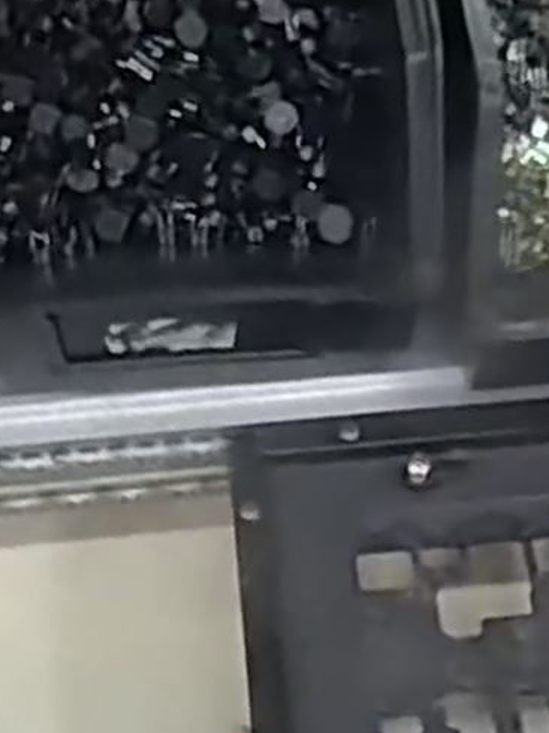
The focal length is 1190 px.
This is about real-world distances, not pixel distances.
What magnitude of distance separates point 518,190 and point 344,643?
176 millimetres

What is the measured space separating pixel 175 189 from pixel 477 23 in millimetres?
130

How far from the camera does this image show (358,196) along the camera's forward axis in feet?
1.30

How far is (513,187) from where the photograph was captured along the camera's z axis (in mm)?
431

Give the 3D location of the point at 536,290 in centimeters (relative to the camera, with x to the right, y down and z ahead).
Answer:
(9.6, -2.8, 43.7)

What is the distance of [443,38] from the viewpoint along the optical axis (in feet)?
1.06

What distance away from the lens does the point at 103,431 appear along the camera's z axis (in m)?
0.40

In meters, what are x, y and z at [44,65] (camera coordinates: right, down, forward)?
(-0.081, -0.105, 0.419)

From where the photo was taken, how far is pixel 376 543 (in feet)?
1.24

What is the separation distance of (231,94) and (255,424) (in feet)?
0.38

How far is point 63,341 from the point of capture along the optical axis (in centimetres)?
35.8

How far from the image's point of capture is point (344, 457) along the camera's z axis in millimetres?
388

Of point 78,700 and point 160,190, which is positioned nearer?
point 160,190

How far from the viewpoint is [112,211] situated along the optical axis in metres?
0.41

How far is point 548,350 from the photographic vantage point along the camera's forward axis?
14.12 inches

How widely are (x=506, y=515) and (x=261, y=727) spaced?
105 millimetres

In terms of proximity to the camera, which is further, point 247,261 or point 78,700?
point 78,700

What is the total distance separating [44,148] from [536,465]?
199 millimetres

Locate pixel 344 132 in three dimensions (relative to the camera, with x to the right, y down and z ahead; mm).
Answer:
(24, -80, 410)
